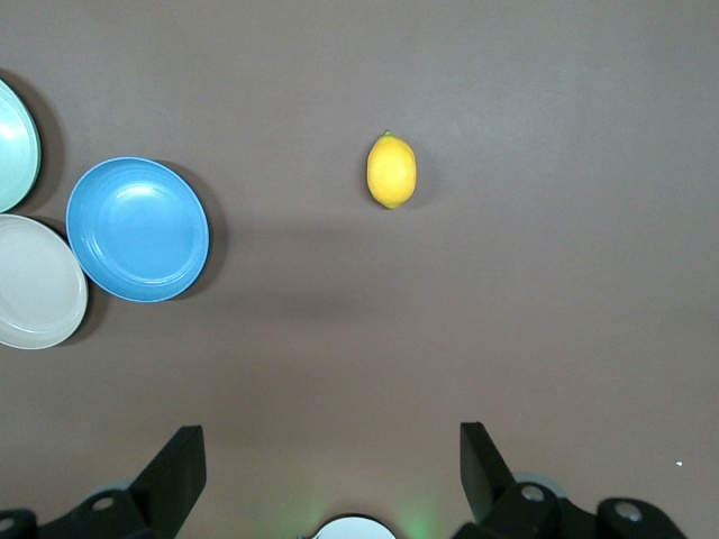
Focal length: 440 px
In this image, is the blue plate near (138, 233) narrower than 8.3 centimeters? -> no
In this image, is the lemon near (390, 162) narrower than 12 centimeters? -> yes
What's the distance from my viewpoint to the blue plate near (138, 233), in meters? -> ~0.601 meters
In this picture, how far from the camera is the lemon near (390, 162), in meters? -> ~0.512 meters
